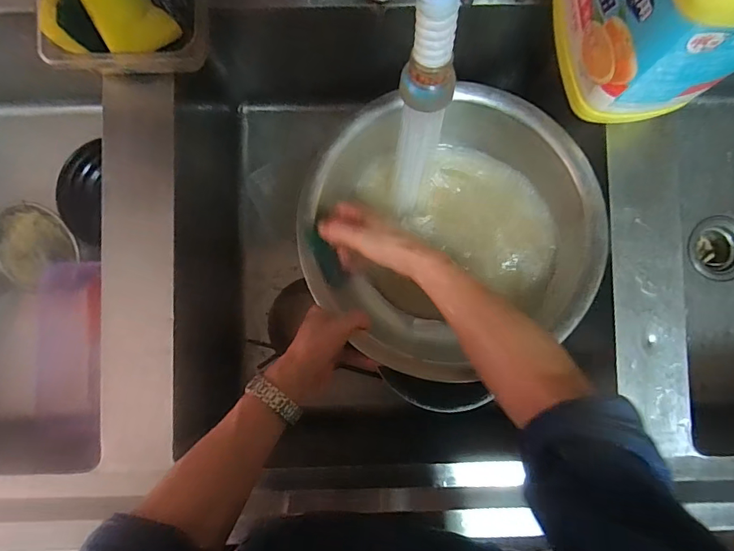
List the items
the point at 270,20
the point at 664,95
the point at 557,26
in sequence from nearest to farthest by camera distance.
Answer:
the point at 664,95 < the point at 557,26 < the point at 270,20

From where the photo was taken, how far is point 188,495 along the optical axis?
33.0 centimetres

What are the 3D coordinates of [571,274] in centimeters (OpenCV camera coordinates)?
(23.1, -0.1, 49.3)

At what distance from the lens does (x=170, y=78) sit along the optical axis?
0.483 meters

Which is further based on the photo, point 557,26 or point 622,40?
point 557,26

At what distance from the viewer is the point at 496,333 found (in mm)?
377

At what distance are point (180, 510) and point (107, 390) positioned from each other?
220 mm

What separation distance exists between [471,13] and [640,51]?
0.395 m

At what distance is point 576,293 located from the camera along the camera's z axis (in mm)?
483

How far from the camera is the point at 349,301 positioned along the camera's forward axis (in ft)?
1.667

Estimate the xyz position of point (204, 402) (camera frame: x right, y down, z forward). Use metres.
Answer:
(-0.213, 0.167, 0.577)

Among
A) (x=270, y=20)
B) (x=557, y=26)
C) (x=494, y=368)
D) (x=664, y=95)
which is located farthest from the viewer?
(x=270, y=20)

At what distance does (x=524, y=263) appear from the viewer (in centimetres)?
55.0

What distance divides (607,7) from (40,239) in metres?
0.829

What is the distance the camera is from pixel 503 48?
68.9 cm

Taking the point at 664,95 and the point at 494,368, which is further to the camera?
the point at 664,95

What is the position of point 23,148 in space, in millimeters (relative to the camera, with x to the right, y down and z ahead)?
(-593, -219, 771)

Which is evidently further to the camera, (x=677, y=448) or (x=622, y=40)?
(x=677, y=448)

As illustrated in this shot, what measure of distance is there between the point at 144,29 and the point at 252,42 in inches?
9.65

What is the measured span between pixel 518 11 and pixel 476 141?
262 mm

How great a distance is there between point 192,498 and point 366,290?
292mm

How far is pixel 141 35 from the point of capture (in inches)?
17.90

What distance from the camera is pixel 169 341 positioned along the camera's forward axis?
0.489 meters
